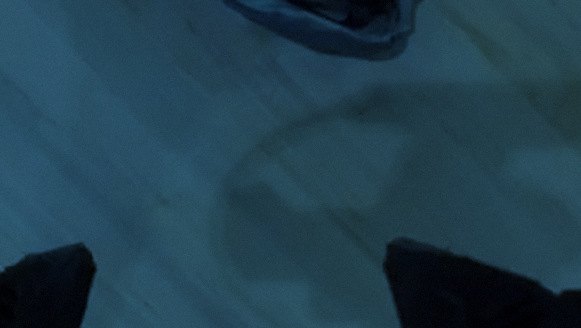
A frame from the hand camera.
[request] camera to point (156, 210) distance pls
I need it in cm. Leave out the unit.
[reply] 44.0
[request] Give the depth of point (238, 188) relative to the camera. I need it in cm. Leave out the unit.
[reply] 43.3
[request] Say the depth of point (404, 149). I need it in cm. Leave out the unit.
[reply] 42.0
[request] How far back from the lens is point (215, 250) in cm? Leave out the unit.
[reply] 43.9
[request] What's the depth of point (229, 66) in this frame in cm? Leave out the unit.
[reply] 42.4
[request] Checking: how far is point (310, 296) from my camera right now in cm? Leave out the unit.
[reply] 43.7
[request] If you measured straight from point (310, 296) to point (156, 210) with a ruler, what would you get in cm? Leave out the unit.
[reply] 12.1
